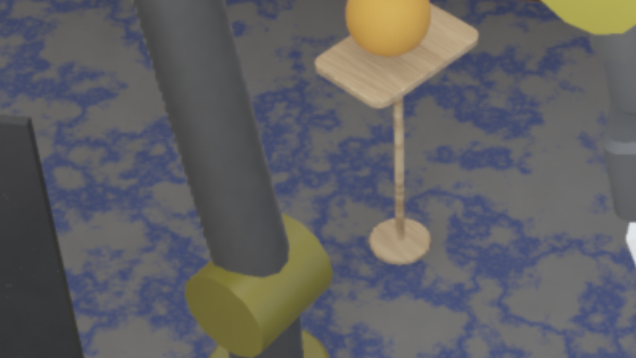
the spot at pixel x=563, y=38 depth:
6 ft
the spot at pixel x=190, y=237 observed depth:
5 ft
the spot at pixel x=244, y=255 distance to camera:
4 ft
